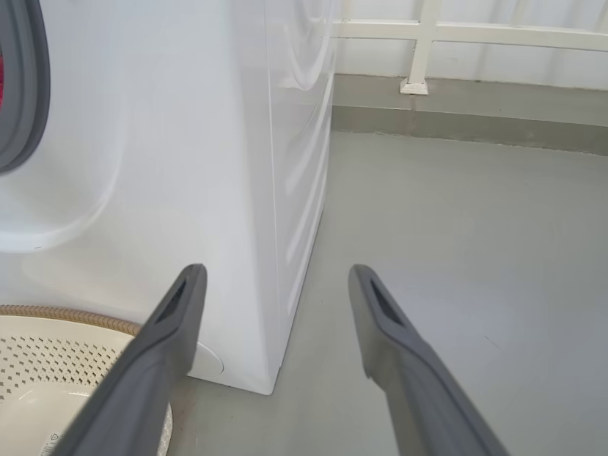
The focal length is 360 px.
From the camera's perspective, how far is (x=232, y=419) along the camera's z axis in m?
0.414

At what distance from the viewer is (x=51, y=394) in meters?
0.422

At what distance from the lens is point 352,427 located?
0.414 metres

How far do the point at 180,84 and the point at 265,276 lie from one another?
0.513 ft

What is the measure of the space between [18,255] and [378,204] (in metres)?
0.565

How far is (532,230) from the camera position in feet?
2.115

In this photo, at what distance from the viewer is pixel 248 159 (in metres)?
0.199

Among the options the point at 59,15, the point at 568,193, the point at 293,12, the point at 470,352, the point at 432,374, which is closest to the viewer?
the point at 432,374

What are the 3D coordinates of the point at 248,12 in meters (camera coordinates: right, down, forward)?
(-0.026, -0.101, 0.163)

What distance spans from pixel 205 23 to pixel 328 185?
0.589 m

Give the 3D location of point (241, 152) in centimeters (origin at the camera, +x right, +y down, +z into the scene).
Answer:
(-3.4, -4.1, 19.4)

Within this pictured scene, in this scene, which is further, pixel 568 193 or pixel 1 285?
pixel 568 193

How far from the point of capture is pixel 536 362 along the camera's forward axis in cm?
47.4

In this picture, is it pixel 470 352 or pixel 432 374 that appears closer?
pixel 432 374

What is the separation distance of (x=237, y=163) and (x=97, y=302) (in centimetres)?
25.1

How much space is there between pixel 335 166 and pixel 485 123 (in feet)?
1.149

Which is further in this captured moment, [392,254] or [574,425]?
[392,254]

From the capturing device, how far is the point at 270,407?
0.425m

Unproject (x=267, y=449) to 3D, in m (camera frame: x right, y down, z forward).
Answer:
(-0.040, 0.241, 0.395)

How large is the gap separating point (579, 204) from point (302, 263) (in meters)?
0.549

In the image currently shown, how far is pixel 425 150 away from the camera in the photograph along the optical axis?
82.5 centimetres

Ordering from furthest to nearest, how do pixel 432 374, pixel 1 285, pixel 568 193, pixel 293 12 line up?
1. pixel 568 193
2. pixel 1 285
3. pixel 293 12
4. pixel 432 374

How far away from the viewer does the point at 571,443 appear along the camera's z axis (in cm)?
40.7
